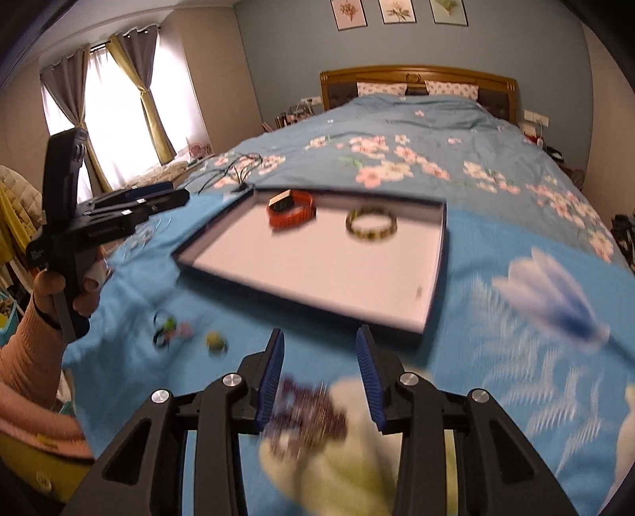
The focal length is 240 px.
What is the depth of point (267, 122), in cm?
251.6
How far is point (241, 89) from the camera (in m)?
2.071
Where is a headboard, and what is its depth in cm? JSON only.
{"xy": [340, 95], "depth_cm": 181.7}
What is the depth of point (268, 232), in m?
0.316
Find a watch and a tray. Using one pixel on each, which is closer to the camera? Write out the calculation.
Watch: at (292, 201), depth ≈ 34.6 cm
Tray: at (380, 283), depth ≈ 21.9 cm
Comparison: 21.9 < 34.6
Closer to the camera: tray
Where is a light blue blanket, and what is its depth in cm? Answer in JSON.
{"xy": [510, 335], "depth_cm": 15.0}
